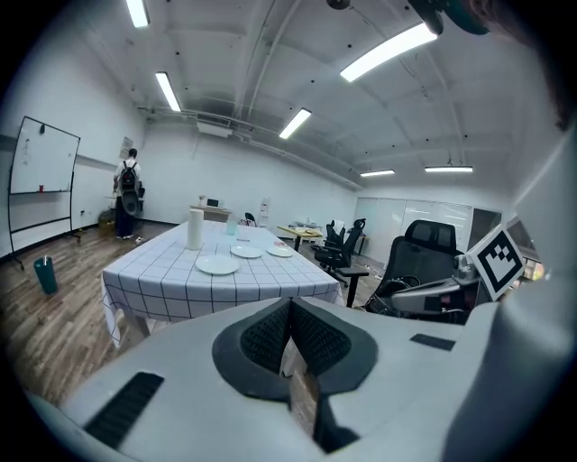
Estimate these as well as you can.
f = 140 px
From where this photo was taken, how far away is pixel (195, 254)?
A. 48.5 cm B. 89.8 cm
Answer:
A.
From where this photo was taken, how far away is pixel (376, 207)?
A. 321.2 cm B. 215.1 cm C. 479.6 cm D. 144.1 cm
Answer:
C.
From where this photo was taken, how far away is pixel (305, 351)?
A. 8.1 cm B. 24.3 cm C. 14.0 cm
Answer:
A.
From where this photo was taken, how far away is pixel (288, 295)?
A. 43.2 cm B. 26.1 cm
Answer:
A.
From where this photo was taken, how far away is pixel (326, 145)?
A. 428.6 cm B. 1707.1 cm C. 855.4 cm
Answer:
A.
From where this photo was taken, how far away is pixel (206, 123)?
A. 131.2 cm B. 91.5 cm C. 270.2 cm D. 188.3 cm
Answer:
C.
